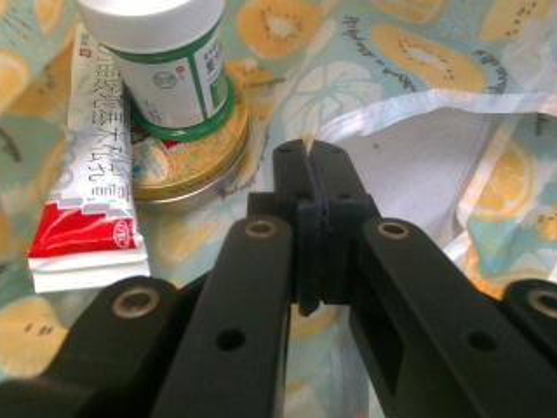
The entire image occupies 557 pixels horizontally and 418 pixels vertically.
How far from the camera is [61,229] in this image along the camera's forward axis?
116mm

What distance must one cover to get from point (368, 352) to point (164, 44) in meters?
0.094

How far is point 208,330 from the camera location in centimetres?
5.6

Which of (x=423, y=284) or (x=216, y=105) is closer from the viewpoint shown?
(x=423, y=284)

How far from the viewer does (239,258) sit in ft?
0.238

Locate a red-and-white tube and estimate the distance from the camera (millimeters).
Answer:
(91,197), 121 millimeters

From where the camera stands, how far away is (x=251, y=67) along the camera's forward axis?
0.201 meters

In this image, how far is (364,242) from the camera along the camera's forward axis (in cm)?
8.0

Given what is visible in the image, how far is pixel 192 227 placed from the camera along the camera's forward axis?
0.159 m

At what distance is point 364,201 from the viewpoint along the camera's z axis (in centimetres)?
9.0

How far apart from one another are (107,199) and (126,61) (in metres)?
0.043

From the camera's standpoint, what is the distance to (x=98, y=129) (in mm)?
125

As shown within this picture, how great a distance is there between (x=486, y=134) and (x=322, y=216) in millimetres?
147

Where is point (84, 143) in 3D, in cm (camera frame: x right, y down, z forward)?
(-6.3, -2.1, 12.3)

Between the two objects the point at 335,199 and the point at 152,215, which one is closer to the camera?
the point at 335,199

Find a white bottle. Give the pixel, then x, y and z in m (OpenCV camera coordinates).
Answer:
(162, 60), at (-0.033, -0.042, 0.107)

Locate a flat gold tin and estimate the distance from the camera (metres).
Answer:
(195, 164), 0.146 metres

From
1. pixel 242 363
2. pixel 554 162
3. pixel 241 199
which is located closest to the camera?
pixel 242 363

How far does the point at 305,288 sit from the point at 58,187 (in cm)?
8.6

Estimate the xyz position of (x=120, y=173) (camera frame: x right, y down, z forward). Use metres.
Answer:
(-0.051, -0.012, 0.123)
